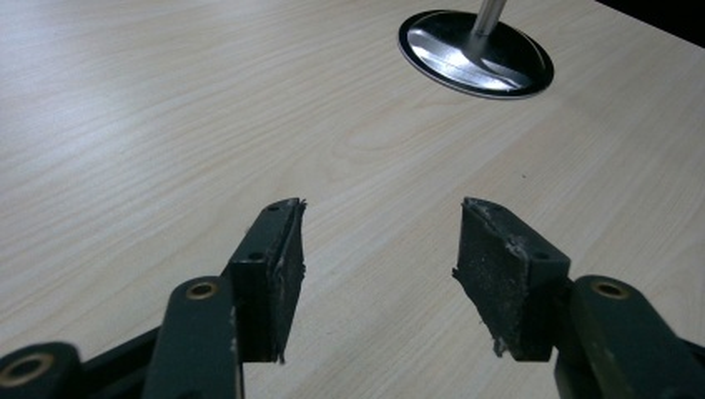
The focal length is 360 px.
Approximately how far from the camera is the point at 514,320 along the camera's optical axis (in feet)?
0.241

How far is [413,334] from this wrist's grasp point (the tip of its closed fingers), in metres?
0.085

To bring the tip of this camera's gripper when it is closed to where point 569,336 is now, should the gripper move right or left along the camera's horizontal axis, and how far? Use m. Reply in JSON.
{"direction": "right", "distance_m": 0.030}

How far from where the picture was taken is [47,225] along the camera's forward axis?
0.597 ft

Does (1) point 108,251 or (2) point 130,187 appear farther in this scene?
(2) point 130,187

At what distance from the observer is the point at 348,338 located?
169 millimetres

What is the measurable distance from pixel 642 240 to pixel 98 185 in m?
0.331

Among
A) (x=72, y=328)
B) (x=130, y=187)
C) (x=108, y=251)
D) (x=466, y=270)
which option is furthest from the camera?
(x=130, y=187)

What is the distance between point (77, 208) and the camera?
190 millimetres

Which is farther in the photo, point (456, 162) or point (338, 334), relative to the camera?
point (456, 162)

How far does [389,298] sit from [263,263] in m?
0.124

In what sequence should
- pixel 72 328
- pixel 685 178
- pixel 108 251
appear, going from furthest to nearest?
1. pixel 685 178
2. pixel 108 251
3. pixel 72 328

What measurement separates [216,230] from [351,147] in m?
0.103

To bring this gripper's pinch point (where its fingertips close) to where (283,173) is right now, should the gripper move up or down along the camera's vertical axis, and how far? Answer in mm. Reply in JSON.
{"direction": "up", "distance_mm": 24}

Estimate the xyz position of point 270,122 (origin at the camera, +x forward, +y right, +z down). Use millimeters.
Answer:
(249, -57, -54)

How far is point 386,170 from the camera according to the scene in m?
0.236

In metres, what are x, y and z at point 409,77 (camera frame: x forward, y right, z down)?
(0.305, 0.048, -0.104)

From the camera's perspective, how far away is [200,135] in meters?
0.234

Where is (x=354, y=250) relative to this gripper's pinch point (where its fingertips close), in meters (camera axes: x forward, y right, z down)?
(0.084, -0.008, 0.020)

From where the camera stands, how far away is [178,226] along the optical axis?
0.629 feet

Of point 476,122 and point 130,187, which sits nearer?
point 130,187

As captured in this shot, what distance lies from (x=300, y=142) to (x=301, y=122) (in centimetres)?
2.0

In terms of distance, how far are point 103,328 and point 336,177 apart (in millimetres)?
140

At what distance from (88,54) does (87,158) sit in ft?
0.365

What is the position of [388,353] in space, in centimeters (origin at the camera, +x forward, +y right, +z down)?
(16.7, 1.6, 7.1)

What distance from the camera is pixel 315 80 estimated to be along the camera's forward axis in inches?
11.20

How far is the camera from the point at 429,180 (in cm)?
23.6
